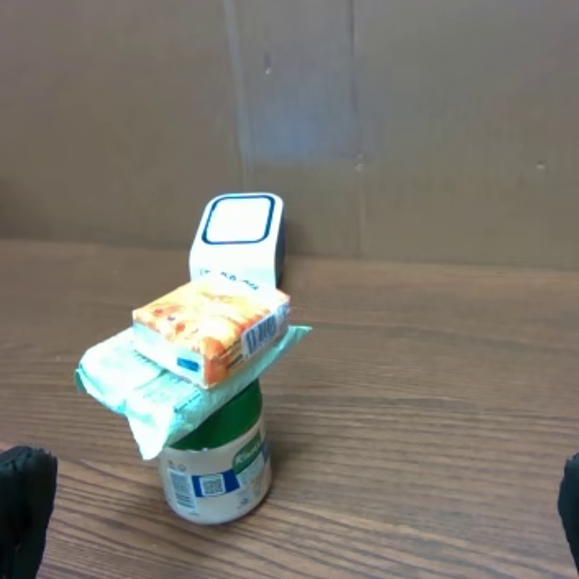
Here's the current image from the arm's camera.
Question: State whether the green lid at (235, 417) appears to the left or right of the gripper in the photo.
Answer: Left

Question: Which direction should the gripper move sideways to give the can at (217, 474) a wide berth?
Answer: Right

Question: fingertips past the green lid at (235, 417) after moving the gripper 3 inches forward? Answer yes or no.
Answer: No

